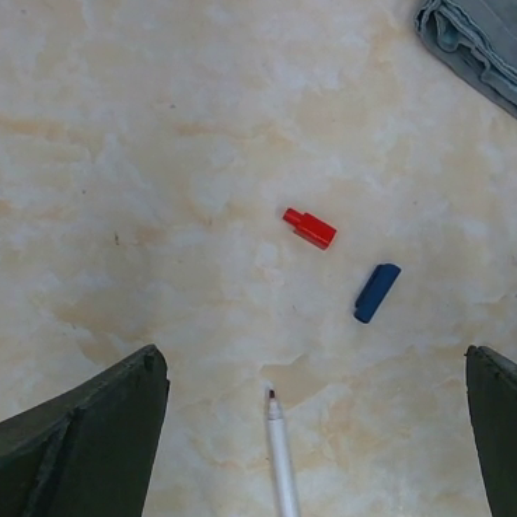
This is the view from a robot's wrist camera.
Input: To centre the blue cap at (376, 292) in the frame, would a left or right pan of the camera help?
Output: right
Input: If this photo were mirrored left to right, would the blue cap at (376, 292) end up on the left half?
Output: yes
